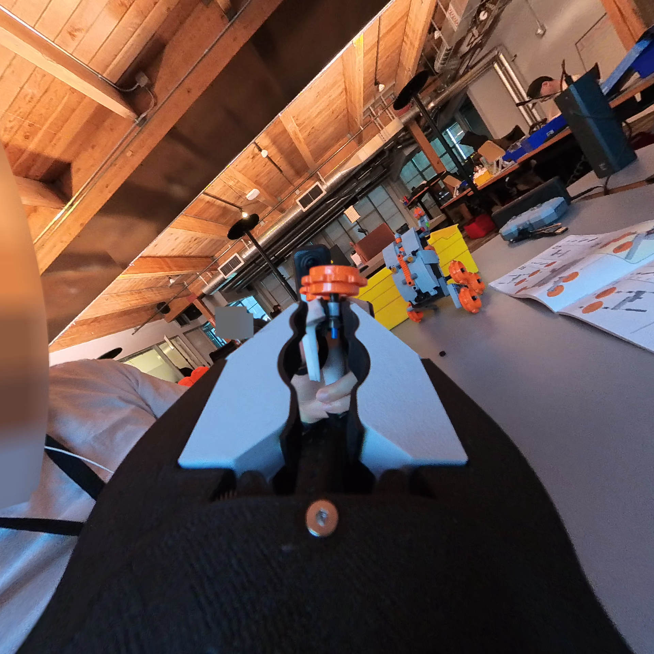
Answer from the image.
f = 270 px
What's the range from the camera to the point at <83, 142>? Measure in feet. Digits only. 8.9
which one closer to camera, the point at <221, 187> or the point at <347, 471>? point at <347, 471>
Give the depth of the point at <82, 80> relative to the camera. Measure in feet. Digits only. 6.8
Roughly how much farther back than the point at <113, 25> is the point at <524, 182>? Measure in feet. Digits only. 3.1
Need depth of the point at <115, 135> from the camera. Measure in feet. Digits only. 8.9
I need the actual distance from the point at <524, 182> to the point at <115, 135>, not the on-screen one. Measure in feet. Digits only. 14.2
